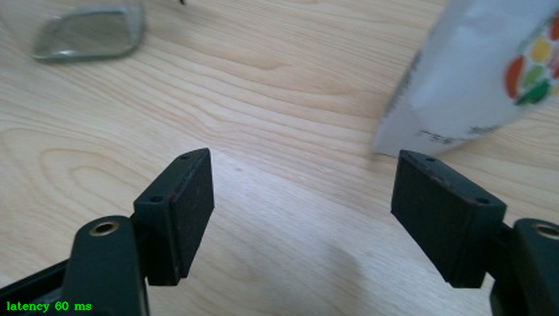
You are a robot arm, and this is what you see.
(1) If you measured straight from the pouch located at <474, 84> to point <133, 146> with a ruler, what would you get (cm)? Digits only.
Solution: 15.9
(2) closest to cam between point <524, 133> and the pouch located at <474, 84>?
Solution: pouch located at <474, 84>
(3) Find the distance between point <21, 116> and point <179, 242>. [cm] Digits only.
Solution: 15.6
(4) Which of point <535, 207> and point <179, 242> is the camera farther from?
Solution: point <535, 207>
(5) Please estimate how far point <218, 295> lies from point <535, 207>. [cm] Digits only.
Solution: 15.5
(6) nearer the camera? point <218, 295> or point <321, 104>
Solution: point <218, 295>
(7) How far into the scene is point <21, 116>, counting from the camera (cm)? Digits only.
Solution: 15.8
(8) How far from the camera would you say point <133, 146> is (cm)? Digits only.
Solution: 15.0
